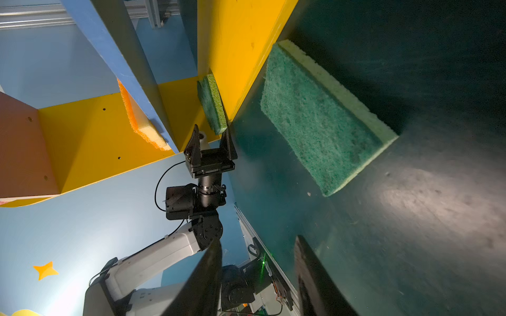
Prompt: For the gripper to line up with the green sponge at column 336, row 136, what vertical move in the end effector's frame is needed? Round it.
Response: up by 4 cm

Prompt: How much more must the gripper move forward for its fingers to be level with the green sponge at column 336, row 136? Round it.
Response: roughly 5 cm

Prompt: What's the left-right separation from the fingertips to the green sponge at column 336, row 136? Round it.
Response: right by 6 cm

